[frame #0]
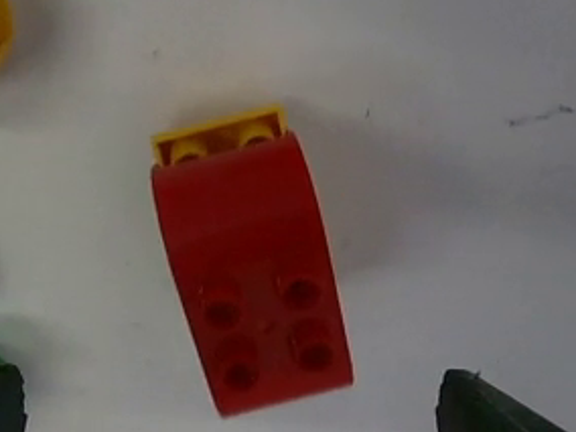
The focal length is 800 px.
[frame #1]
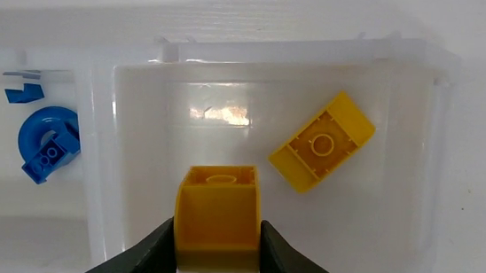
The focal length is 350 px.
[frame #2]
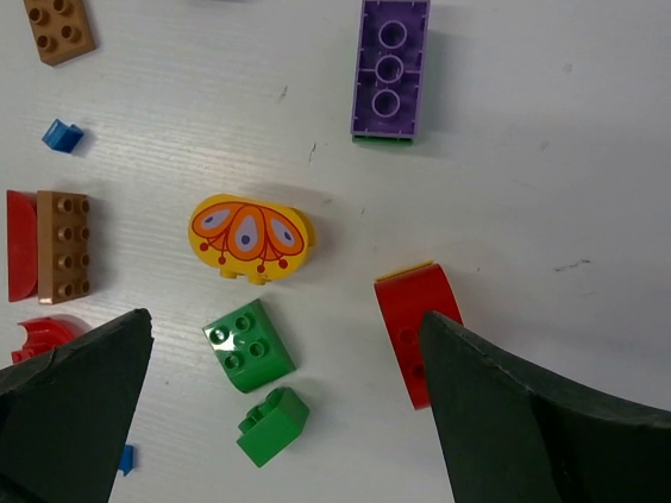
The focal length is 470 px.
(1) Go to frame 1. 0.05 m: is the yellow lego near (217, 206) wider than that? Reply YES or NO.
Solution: NO.
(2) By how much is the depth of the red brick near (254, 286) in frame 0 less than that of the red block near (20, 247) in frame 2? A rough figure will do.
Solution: 0.10 m.
